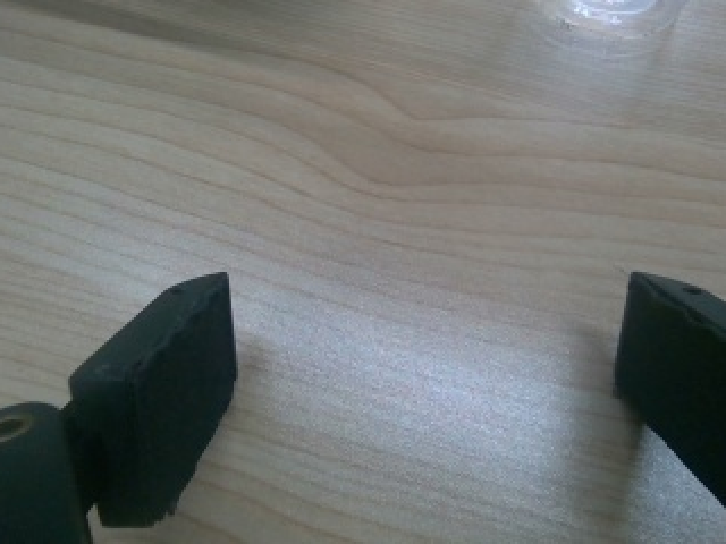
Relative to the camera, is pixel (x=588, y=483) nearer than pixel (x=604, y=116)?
Yes.
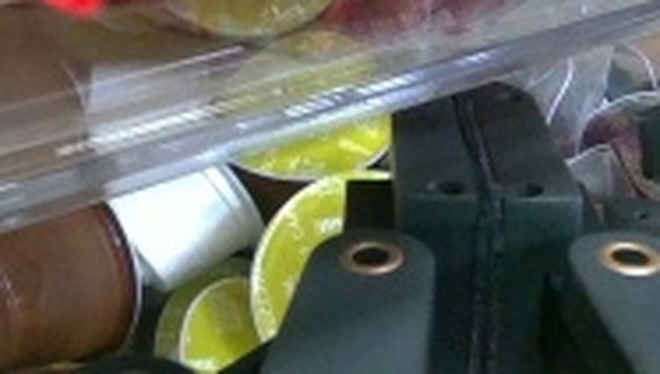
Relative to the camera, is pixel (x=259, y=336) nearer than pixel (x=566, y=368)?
No.
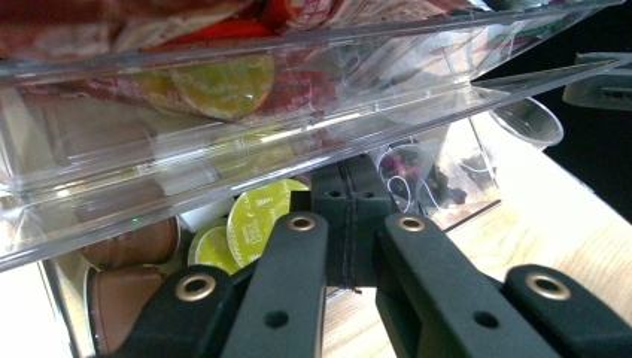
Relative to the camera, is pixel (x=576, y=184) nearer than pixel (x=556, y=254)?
No.
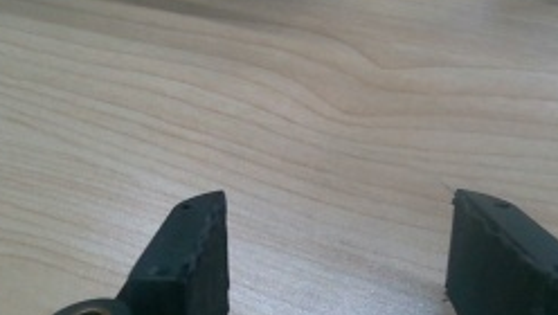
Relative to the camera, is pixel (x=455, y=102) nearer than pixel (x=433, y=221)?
No.
